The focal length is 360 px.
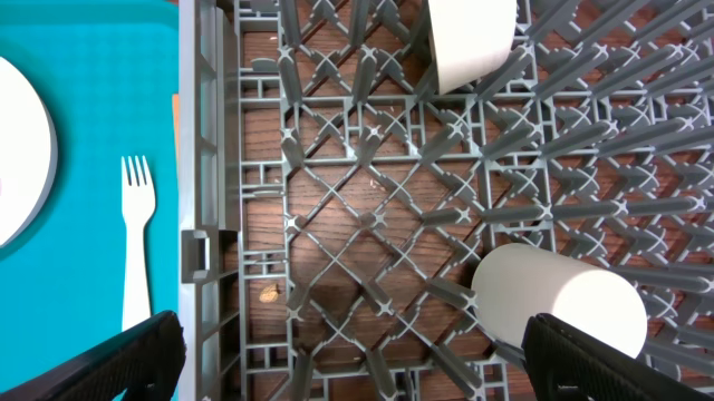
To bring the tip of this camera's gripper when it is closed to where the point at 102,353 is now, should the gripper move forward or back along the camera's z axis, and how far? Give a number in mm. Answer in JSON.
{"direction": "back", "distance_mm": 27}

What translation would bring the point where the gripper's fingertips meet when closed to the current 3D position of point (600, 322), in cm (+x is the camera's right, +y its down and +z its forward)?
(13.0, 3.1, 9.4)

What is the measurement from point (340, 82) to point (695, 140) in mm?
289

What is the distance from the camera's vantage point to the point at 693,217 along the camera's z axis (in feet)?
1.009

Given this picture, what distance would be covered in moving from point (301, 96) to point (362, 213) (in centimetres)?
10.7

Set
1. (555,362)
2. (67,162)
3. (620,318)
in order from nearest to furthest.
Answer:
(555,362)
(620,318)
(67,162)

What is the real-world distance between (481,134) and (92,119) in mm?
324

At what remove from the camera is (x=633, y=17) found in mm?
327

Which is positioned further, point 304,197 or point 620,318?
point 304,197

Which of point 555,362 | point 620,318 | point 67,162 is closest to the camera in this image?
point 555,362

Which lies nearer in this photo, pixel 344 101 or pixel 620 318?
pixel 620 318

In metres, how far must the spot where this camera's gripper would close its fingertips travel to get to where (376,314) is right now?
0.183

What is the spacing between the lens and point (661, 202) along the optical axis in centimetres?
25.1

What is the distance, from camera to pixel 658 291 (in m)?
0.292

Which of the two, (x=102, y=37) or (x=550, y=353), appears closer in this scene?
(x=550, y=353)

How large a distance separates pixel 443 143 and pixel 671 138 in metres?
0.203

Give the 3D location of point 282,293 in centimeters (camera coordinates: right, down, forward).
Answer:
(-5.7, 7.6, 29.0)

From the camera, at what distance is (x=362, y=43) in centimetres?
31.2

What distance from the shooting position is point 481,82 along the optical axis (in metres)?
0.294

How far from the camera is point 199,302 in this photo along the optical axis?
20.0 centimetres

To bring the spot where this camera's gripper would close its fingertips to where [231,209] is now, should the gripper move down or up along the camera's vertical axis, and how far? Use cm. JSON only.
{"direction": "up", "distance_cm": 2.7}

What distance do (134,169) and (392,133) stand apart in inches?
8.39

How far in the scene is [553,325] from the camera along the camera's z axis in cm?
8.3

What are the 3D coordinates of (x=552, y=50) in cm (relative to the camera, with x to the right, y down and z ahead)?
(17.1, -12.8, 30.9)

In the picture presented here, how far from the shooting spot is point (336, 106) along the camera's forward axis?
0.999ft

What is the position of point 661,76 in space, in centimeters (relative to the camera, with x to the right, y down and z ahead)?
(26.1, -10.4, 30.4)

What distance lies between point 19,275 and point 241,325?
0.592ft
